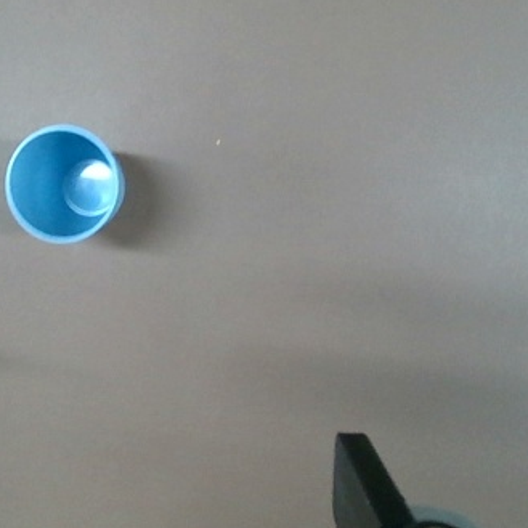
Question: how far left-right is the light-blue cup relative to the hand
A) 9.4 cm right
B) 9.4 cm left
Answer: B

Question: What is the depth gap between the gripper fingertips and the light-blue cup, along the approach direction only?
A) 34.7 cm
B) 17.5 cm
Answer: A

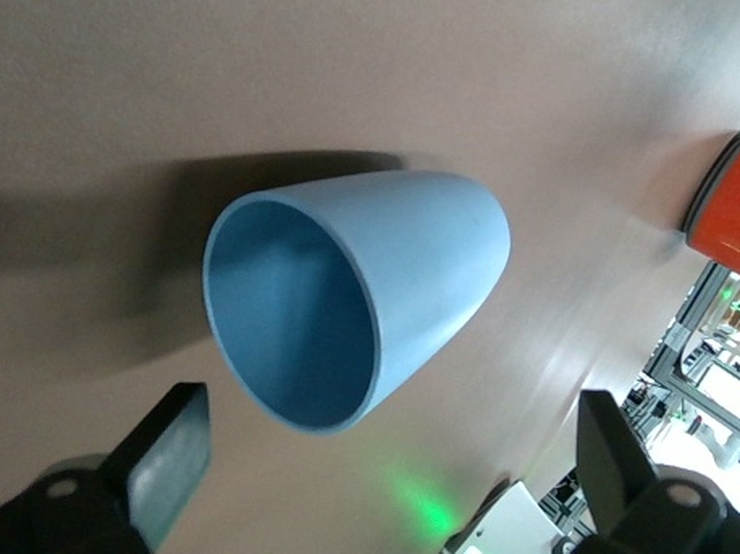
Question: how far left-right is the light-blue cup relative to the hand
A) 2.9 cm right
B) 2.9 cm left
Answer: B

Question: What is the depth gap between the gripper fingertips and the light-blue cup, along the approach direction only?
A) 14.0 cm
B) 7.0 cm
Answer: B

